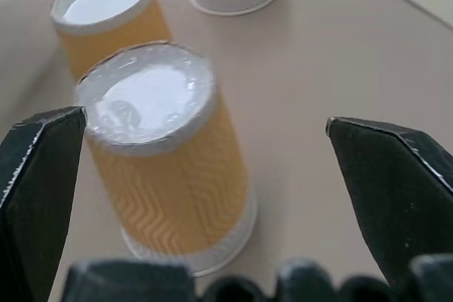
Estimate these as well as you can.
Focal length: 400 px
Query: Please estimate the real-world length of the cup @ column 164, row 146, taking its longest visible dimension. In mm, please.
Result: around 107 mm
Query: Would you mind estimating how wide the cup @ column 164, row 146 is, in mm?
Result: About 56 mm, judging by the image.
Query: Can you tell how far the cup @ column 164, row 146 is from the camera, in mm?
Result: The cup @ column 164, row 146 sits about 136 mm away.
